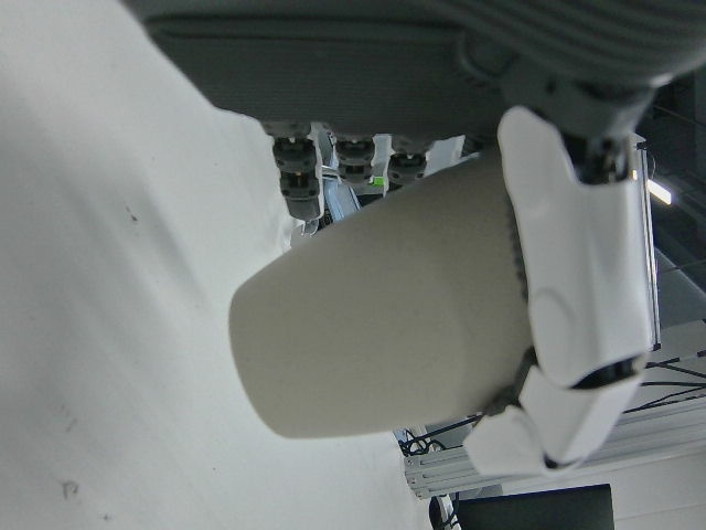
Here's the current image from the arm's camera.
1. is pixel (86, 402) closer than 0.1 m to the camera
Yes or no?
No
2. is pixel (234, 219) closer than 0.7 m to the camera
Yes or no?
Yes
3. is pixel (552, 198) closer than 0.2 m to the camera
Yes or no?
Yes
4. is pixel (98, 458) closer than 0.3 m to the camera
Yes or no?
Yes
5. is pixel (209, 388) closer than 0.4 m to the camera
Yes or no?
Yes
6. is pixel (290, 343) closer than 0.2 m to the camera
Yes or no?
Yes
